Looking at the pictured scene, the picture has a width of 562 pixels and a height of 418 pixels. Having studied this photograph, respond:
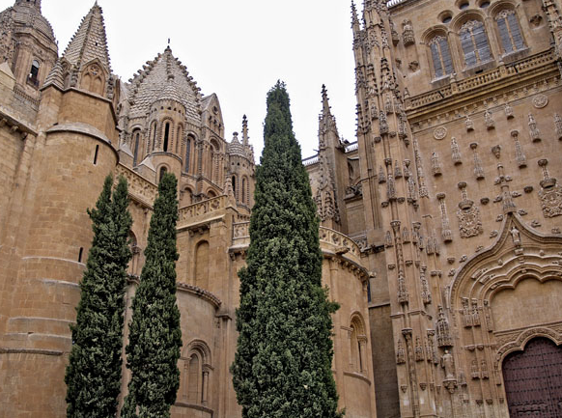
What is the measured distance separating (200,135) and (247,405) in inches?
998

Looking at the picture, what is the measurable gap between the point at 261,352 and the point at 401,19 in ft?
73.9

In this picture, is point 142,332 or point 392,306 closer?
point 142,332

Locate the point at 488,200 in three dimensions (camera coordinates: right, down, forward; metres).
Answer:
(8.38, -0.36, 24.15)

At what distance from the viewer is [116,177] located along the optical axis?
20.3 m

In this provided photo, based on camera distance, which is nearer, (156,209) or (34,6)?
(156,209)

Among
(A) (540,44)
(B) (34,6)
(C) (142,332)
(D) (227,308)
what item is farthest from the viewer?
(B) (34,6)

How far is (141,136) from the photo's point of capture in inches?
1404

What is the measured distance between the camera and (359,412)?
20.2 m

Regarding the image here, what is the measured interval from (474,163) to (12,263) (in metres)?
18.3

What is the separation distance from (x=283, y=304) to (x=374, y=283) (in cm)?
1127

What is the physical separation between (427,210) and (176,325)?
1399cm

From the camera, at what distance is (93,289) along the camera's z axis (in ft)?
47.5

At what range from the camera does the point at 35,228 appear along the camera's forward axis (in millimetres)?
16479

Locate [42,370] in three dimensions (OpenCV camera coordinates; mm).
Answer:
(-6013, 4069, 14859)

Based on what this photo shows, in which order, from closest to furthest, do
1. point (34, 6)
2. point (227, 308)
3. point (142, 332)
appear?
point (142, 332) → point (227, 308) → point (34, 6)

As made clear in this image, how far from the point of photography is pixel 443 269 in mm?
24124

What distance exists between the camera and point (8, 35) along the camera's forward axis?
34448 millimetres

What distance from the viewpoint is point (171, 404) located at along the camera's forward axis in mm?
13922

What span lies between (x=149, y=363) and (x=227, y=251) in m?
7.60

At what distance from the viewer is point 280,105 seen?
19145mm

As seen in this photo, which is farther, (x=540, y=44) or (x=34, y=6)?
(x=34, y=6)

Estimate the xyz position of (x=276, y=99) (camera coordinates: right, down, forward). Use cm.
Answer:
(-15, -360, 1930)
